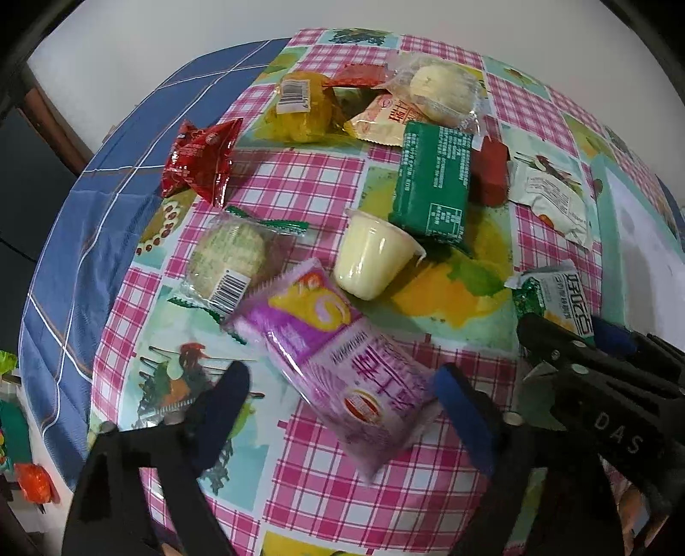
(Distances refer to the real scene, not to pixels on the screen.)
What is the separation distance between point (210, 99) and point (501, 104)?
0.359 metres

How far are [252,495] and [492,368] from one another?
0.498ft

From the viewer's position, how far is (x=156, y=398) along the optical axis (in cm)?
12.7

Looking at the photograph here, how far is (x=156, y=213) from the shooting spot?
7.04 inches

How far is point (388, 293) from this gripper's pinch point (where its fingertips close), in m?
0.047

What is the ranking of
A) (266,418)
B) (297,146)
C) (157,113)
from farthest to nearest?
(157,113) → (297,146) → (266,418)

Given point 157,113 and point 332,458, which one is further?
point 157,113

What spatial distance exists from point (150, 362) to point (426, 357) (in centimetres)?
17.2

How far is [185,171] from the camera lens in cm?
14.8

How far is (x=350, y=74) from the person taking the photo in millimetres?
189

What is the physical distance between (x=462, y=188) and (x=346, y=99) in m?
0.170

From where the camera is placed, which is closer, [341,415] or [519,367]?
[341,415]

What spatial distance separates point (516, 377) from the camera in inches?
4.95

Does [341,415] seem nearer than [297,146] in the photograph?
Yes

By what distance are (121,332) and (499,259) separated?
0.275 meters

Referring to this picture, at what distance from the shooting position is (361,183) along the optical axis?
0.173 m

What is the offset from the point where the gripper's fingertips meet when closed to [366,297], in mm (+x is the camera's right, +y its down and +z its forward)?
(13, -33, 1)

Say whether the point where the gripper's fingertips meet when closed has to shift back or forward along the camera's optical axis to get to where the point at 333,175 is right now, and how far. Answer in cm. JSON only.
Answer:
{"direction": "forward", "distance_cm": 4.6}

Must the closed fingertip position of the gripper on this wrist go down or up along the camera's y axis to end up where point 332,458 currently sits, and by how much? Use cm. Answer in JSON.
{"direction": "down", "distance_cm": 4.8}

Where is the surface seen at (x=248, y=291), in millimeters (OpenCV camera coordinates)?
(-49, -2, 132)

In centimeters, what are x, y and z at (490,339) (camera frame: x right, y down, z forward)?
(8.7, 2.7, 13.5)

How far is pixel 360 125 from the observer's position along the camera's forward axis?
0.166 m

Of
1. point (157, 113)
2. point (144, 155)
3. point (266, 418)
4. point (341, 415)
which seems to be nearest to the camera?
point (341, 415)

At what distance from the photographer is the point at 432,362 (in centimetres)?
13.3

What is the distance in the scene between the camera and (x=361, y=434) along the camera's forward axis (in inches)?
3.74

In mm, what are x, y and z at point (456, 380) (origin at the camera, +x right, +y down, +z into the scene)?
(44, 33, 90)
